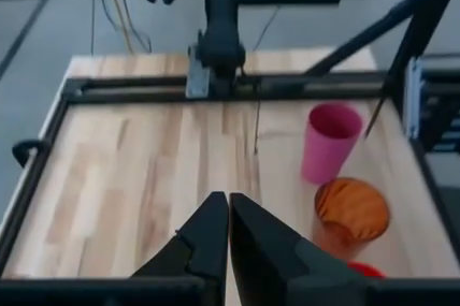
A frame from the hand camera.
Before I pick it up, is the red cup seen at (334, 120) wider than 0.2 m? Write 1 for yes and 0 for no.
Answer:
0
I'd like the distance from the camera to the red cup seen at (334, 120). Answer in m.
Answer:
About 0.578 m from the camera.
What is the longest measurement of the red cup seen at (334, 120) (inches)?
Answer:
Looks like 5.6 in.
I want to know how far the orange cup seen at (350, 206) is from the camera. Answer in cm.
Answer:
It's 44.6 cm away.
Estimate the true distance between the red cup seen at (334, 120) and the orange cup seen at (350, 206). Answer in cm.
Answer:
About 18.2 cm, straight-line.
